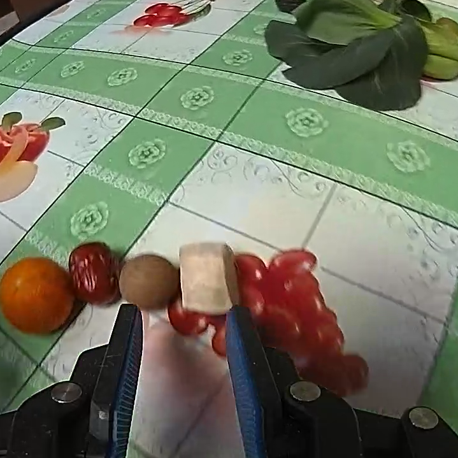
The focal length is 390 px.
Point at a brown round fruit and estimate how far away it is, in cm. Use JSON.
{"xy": [150, 281], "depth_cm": 14.3}
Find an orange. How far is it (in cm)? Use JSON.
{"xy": [34, 290], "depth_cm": 14.4}
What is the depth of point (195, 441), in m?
0.121
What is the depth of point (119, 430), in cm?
7.4
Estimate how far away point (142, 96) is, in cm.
24.6
